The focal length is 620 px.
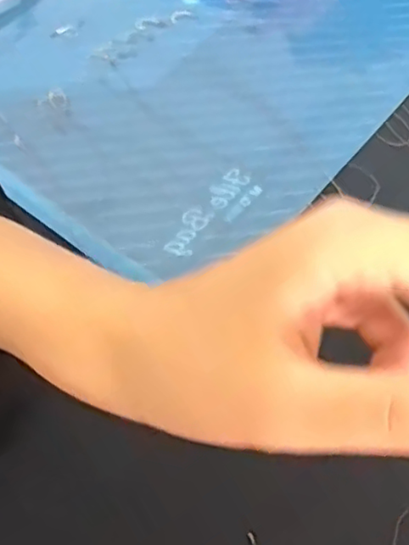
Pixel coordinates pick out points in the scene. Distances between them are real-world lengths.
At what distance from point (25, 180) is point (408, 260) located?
0.761ft

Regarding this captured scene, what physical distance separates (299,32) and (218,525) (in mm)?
269

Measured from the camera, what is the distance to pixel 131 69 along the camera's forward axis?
0.35m

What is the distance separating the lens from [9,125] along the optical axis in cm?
33.5

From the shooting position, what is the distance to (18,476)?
247 millimetres

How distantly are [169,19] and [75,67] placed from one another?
0.202 feet

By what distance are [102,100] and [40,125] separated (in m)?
0.03

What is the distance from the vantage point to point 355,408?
0.13m

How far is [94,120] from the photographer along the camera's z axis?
1.093 feet

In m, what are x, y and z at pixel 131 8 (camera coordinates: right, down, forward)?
(-0.040, -0.152, 0.360)

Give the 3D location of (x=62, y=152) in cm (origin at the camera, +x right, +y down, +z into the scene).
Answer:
(-7.0, -6.1, 32.6)

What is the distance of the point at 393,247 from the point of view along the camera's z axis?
0.14 m

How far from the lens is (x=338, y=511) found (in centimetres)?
25.1

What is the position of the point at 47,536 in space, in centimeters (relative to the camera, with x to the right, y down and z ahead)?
(-5.8, 10.0, 24.9)

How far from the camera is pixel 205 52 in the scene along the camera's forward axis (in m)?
0.35

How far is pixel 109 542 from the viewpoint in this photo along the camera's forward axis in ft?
0.82
